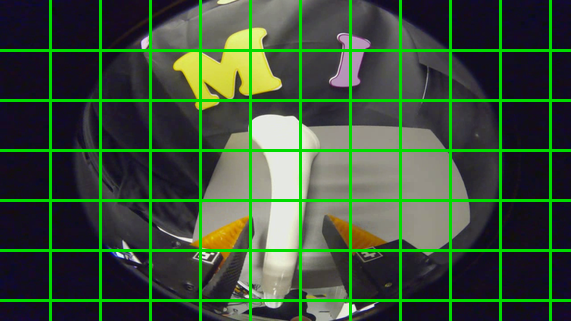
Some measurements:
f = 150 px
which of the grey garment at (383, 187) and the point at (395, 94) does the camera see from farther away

point at (395, 94)

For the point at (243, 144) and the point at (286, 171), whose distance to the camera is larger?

point at (243, 144)

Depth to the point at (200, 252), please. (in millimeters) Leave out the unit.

64

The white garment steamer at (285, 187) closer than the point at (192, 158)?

yes

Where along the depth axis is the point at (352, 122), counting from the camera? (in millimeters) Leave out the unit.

661

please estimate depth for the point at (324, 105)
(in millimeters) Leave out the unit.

578

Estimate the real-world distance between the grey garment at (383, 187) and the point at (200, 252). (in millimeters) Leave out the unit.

266

